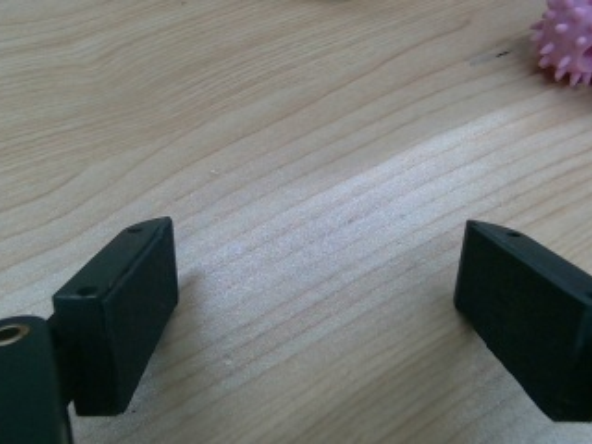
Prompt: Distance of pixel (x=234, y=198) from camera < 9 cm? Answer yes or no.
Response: no

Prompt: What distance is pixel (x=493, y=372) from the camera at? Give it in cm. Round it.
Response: 10

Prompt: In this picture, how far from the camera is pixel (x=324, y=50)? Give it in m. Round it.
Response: 0.15

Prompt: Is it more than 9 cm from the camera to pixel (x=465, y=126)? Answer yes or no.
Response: yes

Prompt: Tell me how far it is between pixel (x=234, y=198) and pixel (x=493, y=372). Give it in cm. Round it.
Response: 8

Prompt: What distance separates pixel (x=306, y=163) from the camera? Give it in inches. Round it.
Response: 5

